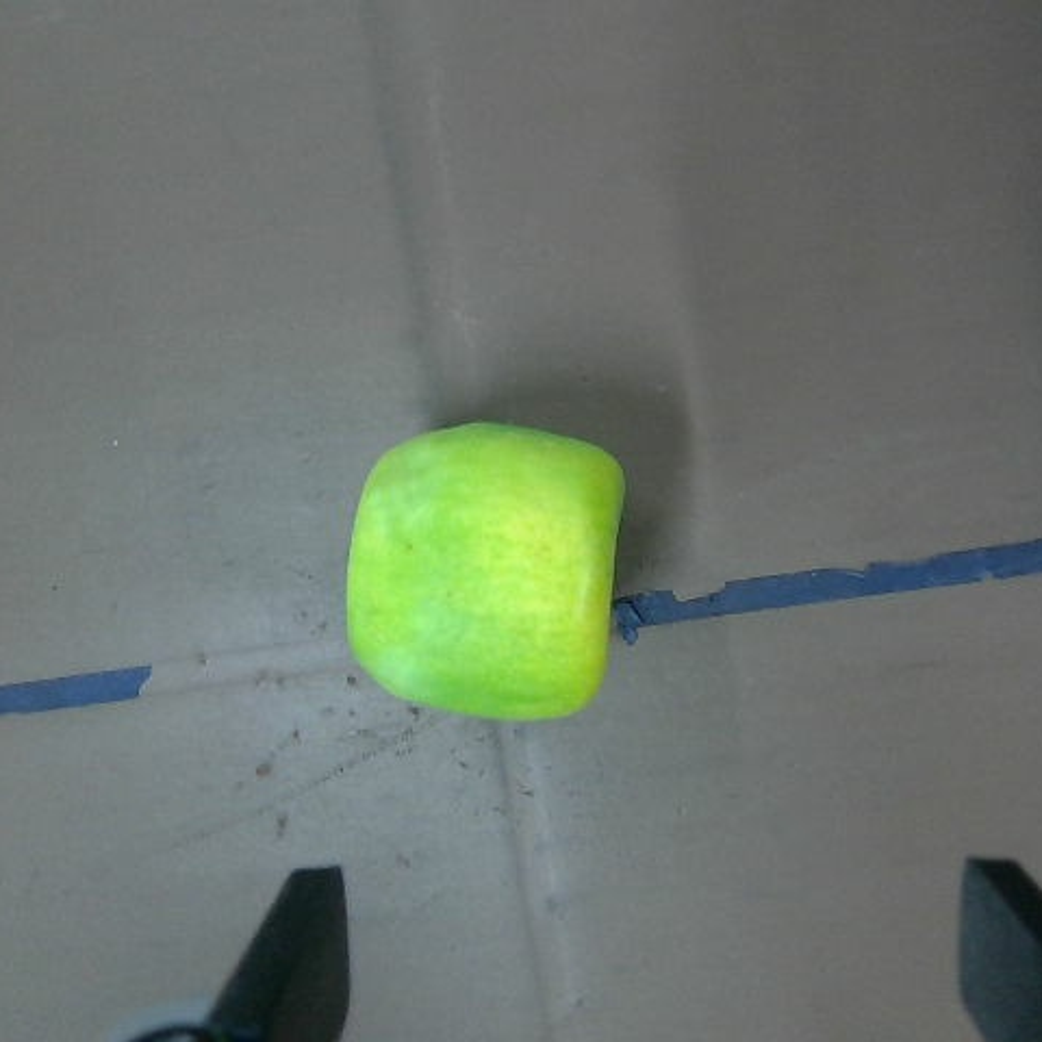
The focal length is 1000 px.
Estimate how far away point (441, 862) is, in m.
0.32
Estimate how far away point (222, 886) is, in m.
0.33
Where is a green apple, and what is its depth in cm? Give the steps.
Location: (485, 537)
Opposite edges: (467, 712), (497, 423)
Size in the image = √((497 − 467)² + (712 − 423)²) = 291 px
Real size ≈ 7.3 cm
Distance = focal length × real size ÷ size in the image = 1000 × 7.3 ÷ 291 = 25.1 cm
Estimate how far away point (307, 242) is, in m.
0.29
